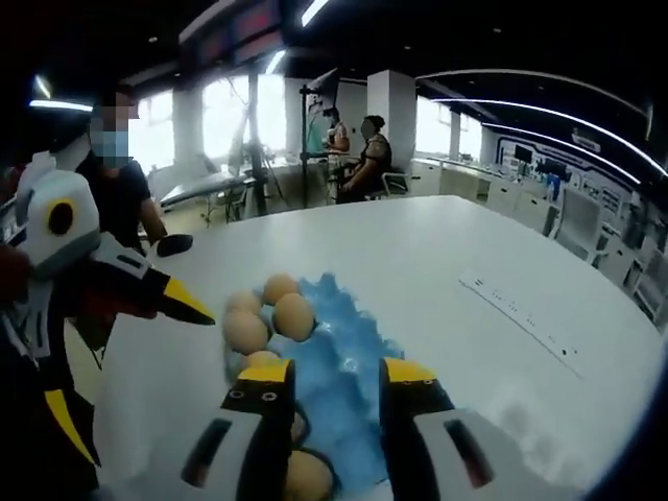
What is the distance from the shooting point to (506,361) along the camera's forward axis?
0.600 ft

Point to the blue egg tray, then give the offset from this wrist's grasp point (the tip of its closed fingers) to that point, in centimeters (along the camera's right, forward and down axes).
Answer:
(350, 339), offset (0.1, 7.4, 2.3)

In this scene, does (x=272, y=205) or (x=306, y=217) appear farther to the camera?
(x=272, y=205)

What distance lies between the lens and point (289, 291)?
0.787 ft

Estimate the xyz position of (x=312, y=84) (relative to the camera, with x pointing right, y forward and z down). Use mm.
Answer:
(-213, 1460, -1513)

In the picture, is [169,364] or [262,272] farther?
[262,272]

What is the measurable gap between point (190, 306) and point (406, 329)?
0.753 ft

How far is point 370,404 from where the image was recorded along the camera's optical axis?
138 mm

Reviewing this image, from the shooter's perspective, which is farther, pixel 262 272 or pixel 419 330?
pixel 262 272

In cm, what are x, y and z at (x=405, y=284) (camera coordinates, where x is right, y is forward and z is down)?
(10.5, 32.6, 4.1)

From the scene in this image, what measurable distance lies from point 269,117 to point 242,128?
396.8 centimetres

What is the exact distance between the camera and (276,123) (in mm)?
3657

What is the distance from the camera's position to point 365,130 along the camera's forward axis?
6.767 feet

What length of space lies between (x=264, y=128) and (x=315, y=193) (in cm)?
275.7

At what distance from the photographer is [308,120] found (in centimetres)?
159.4

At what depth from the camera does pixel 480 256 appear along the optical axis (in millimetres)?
408

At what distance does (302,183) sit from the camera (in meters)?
1.92

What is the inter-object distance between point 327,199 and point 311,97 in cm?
102.8
